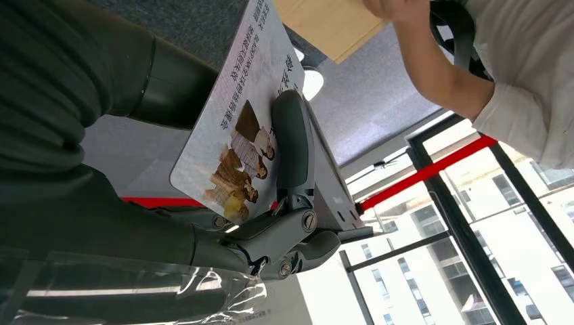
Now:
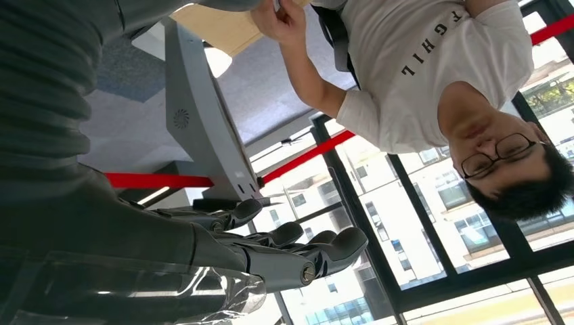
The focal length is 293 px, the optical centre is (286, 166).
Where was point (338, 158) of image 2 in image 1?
[442, 181]
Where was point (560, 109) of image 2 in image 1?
out of view
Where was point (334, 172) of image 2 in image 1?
[436, 197]
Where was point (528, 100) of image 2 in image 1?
out of view
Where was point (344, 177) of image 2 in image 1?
[450, 203]
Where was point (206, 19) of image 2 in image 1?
[315, 17]
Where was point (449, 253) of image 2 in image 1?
out of view
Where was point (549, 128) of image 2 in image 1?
out of view
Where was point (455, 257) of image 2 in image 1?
out of view
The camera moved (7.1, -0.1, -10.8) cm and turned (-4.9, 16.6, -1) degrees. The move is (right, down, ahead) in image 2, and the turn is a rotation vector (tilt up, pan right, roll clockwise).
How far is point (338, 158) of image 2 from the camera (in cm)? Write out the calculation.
Match in image 1: (442, 181)
Lens distortion: small
With the camera's turn undone = (442, 181) rotated by (4.9, -16.6, 1) degrees = (345, 157)
Disparity in x = 345 − 338 = 7 px, too small to triangulate
Depth ≈ 372.8 cm
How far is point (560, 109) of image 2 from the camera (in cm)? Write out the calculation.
Match in image 1: out of view, so can't triangulate
Depth ≈ 286.8 cm
